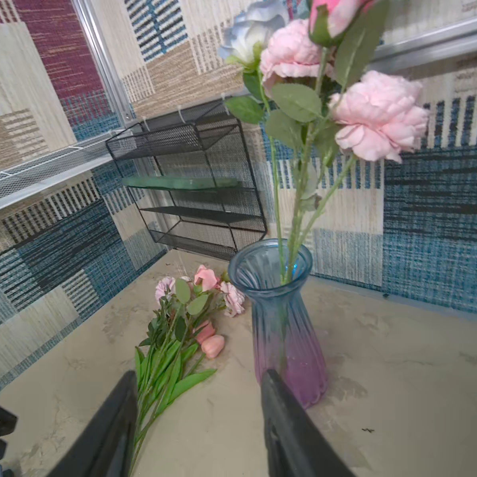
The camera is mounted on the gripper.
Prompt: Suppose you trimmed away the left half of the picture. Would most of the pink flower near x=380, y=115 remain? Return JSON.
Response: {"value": "yes"}

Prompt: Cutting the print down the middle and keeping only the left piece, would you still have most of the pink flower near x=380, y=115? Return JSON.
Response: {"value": "no"}

